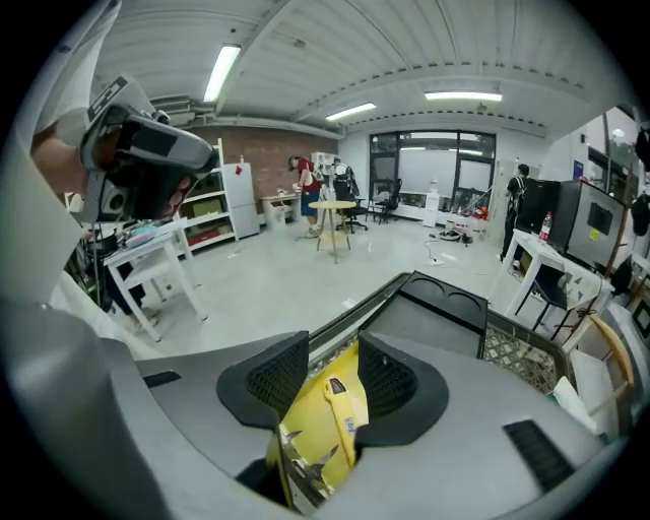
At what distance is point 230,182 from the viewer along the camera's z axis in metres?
2.36

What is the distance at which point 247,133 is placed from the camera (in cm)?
264.7

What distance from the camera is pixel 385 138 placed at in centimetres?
371.8

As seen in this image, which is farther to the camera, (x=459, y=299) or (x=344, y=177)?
(x=344, y=177)

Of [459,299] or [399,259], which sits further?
[399,259]

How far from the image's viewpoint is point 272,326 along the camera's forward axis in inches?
42.51

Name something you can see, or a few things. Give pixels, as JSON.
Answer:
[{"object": "knife", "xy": [342, 407]}, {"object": "box", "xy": [306, 432]}]

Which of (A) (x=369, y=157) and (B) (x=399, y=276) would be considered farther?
(A) (x=369, y=157)

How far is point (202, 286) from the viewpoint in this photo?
1454mm

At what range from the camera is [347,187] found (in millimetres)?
2850

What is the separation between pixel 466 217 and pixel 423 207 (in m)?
1.24

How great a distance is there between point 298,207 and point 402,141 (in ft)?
11.56

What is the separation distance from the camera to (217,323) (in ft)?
3.42

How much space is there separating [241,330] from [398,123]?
535.2 centimetres

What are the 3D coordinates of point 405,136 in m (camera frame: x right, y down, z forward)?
(2.020, -3.400, 3.364)

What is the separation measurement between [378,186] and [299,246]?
3.52m

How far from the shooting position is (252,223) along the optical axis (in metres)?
2.97

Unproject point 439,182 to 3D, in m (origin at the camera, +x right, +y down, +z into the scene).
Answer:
(2.792, -2.002, 3.315)
